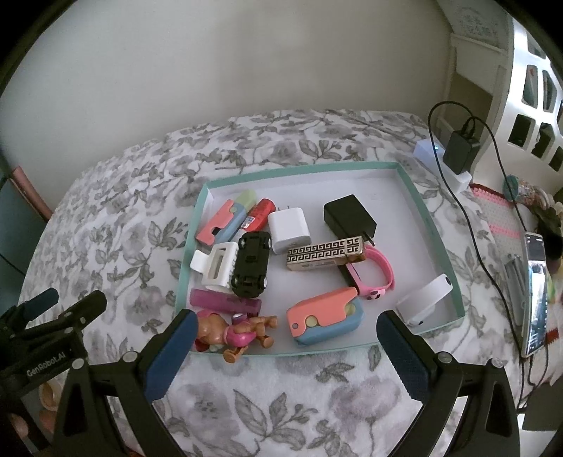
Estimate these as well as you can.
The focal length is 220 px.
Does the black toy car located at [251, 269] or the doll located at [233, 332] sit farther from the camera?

The black toy car, it's more distant.

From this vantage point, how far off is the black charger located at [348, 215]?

22.6 centimeters from the camera.

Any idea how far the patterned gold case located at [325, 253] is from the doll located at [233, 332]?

Around 11.2 centimeters.

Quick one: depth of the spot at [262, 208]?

I'd estimate 26.1 centimeters.

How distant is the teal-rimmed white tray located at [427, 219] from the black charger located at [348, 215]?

Somewhere around 10.7 centimeters.

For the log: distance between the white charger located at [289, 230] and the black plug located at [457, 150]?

It's about 29.1 centimeters.

